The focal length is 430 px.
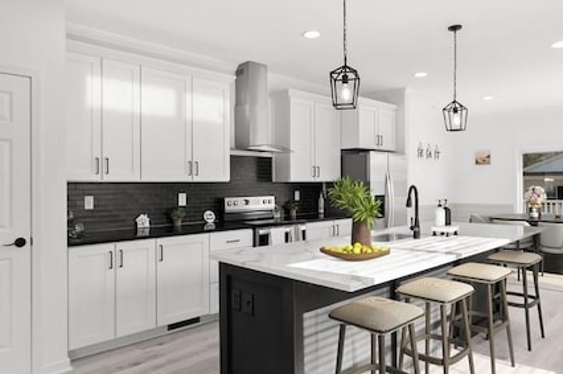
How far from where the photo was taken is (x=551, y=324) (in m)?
4.05

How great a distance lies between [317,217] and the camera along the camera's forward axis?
230 inches

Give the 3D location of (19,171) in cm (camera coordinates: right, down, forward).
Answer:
(-176, -11, 289)

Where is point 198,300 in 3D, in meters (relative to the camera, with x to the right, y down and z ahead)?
(-0.77, 1.06, 4.02)

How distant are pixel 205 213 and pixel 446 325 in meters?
3.04

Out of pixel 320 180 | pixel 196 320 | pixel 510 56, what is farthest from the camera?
pixel 320 180

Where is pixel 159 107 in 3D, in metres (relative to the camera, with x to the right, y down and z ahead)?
(-1.14, -0.73, 4.03)

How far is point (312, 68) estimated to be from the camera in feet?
17.3

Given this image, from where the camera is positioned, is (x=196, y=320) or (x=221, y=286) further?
(x=196, y=320)

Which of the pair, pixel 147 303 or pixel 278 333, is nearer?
pixel 278 333

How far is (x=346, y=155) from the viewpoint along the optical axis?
6.16m

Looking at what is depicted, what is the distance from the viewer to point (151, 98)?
398 cm

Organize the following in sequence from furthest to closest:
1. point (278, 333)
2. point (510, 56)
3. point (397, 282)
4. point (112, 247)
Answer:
point (510, 56), point (112, 247), point (397, 282), point (278, 333)

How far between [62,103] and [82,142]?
0.49 meters

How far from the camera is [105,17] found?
3608 millimetres

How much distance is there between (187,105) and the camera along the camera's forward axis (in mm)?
4236

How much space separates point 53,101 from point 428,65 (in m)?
4.06

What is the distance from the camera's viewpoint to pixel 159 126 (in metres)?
4.04

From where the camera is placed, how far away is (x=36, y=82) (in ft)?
9.80

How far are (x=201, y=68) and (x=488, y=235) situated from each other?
131 inches

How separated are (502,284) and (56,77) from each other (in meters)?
3.57

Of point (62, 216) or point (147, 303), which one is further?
point (147, 303)

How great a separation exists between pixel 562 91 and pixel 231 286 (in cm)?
642
